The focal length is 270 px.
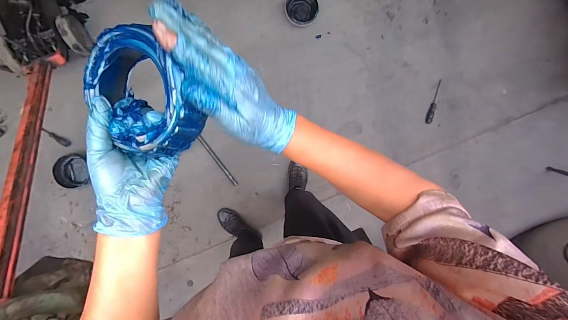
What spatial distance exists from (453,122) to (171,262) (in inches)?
64.16

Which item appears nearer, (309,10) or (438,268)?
(438,268)

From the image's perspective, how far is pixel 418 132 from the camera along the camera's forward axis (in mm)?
1419

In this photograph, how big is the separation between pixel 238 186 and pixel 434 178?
1.019 m

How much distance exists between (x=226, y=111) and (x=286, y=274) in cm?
18.4

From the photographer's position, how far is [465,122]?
1408 mm

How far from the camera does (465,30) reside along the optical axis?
141.1cm

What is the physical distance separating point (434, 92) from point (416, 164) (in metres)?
0.400

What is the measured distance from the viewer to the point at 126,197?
288 millimetres

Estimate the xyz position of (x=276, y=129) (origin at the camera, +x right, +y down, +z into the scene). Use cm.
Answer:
(-0.8, -3.5, 31.2)

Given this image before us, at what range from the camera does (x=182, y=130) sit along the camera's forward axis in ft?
0.891

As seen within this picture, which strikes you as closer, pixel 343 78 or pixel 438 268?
pixel 438 268

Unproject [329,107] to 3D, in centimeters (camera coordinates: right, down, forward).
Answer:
(23.2, -27.0, 137.5)

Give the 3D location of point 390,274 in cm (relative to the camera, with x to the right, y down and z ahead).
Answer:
(9.9, 10.7, 24.8)

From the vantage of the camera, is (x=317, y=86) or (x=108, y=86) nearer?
(x=108, y=86)

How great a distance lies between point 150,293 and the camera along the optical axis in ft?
1.038

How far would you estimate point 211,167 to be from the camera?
1329 mm

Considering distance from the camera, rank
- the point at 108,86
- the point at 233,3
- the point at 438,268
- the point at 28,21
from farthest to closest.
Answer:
the point at 233,3
the point at 28,21
the point at 108,86
the point at 438,268

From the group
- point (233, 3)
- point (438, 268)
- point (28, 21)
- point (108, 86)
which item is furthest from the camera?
point (233, 3)

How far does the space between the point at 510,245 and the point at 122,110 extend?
0.421m

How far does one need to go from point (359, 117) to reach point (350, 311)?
1263 mm

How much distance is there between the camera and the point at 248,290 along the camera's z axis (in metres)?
0.287

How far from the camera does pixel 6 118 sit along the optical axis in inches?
48.53
